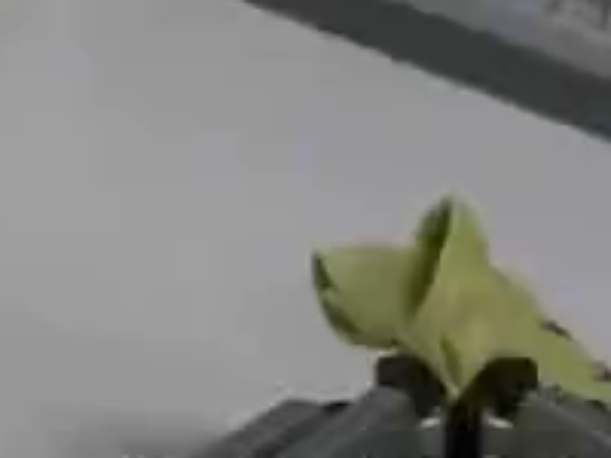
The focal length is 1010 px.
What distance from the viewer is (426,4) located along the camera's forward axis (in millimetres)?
1038

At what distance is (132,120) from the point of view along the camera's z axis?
47.2cm

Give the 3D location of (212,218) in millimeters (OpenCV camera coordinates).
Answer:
(-37, -5, 419)

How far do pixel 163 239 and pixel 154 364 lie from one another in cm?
7.3

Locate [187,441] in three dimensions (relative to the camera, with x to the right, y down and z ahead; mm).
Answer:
(-34, 62, 312)

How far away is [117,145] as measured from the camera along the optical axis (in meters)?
0.450

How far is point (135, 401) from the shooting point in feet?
1.049

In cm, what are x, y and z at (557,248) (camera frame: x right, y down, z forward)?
(12.1, 0.9, 47.5)

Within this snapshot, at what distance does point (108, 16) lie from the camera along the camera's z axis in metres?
0.570

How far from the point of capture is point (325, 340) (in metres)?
0.371

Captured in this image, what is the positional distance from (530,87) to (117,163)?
41.41 inches

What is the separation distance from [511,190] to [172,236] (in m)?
0.196

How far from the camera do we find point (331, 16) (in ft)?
4.699

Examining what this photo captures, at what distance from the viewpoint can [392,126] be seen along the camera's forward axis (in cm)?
54.3

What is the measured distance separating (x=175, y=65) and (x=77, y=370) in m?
0.249

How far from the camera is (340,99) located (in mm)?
556

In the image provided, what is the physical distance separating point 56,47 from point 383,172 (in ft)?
0.584
